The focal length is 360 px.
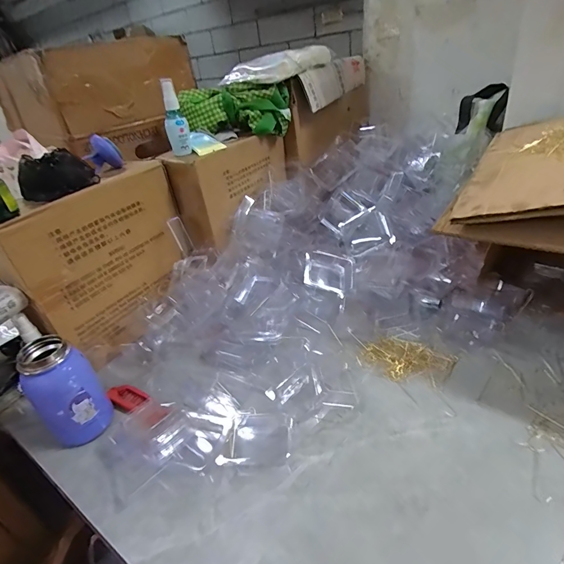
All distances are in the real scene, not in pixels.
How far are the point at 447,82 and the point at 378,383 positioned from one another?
766 mm

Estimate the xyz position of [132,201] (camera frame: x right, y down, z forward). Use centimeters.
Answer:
(-24.6, -13.3, 58.9)

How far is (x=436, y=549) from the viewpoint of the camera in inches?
13.25

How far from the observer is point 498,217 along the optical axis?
430mm

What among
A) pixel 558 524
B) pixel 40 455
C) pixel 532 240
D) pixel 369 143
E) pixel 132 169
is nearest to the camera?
pixel 558 524

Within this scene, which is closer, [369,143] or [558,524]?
[558,524]

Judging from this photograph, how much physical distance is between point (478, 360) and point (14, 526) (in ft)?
2.69

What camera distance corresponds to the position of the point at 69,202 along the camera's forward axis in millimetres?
511

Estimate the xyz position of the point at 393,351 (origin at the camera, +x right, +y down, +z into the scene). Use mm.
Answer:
(168, 106, 540)

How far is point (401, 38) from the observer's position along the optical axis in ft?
2.89

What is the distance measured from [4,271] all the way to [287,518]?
502mm

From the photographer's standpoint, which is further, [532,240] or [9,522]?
[9,522]

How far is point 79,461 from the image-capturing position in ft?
1.53

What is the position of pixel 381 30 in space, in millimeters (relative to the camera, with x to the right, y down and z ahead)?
(254, -646, 917)

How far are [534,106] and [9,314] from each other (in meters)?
0.98

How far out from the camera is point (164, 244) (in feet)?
2.19

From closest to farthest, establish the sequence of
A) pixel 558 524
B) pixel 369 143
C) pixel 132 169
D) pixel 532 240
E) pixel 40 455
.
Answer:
pixel 558 524
pixel 532 240
pixel 40 455
pixel 132 169
pixel 369 143

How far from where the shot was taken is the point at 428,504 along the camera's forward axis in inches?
14.49

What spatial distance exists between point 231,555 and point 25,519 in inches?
21.57

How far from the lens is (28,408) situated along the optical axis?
0.58 metres

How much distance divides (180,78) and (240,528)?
861 mm

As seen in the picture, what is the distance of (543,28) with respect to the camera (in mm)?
640

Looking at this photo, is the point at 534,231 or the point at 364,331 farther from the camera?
the point at 364,331
